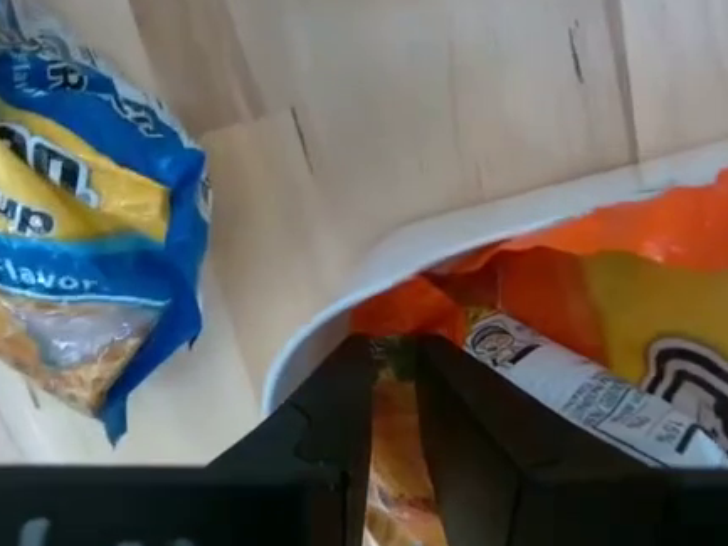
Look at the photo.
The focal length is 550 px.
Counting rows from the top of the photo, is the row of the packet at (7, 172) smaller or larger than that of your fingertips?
The row number is smaller for the packet at (7, 172).
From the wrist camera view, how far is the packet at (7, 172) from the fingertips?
Around 3.5 in to the packet at (7, 172).
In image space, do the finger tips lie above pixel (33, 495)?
Yes.
